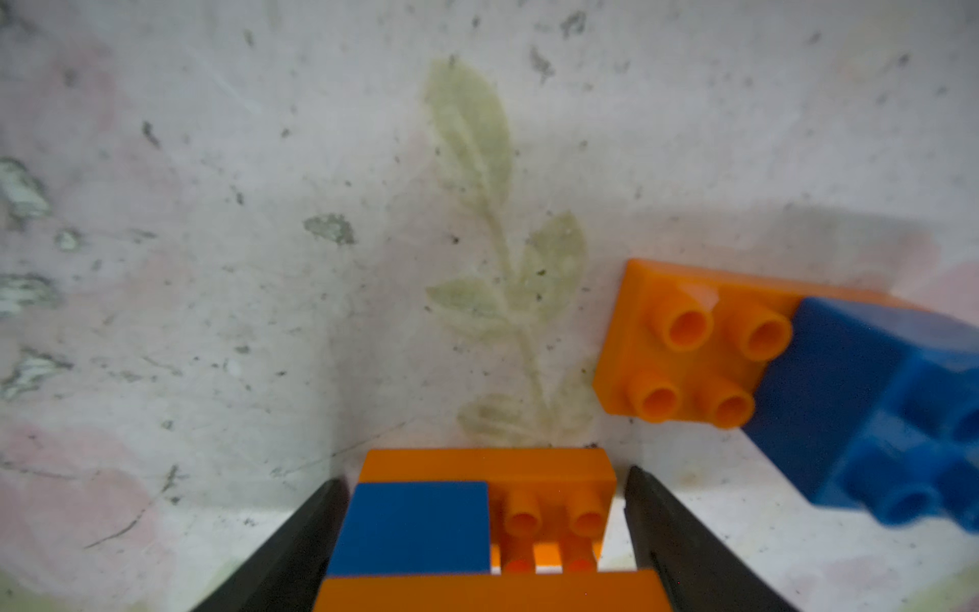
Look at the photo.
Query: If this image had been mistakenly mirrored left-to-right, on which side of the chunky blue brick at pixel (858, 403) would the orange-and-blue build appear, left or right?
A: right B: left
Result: A
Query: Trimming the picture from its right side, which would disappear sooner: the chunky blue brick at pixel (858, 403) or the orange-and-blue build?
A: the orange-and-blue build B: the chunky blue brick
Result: B
